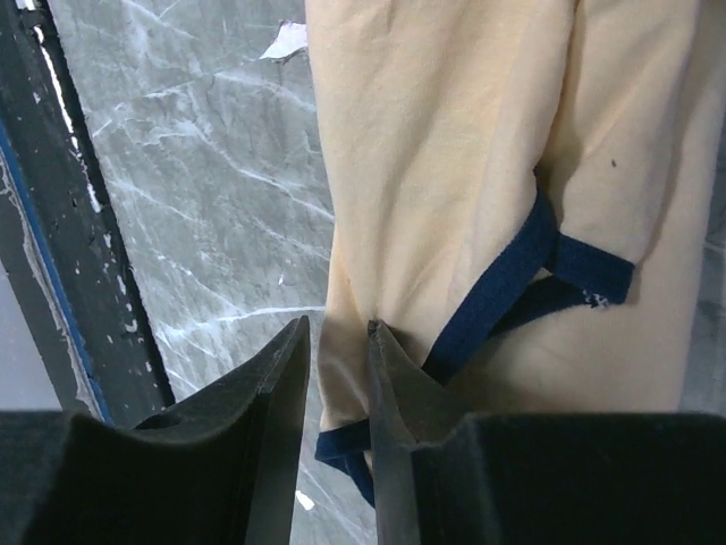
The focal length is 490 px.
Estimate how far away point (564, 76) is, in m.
0.092
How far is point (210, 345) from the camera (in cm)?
20.8
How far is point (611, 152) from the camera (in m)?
0.088
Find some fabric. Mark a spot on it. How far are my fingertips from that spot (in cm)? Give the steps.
Where the fingertips would meet: pixel (334, 332), depth ≈ 14.9 cm
Fabric: pixel (520, 114), depth ≈ 9.5 cm
Ahead = object depth - fingertip depth = 9.5 - 14.9 = -5.4 cm
Right of the fingertips ≈ 3.8 cm
Down from the fingertips ≈ -4.9 cm
Straight-line distance = √(ahead² + right² + down²) = √((-5.4)² + 3.8² + (-4.9)²) = 8.2 cm
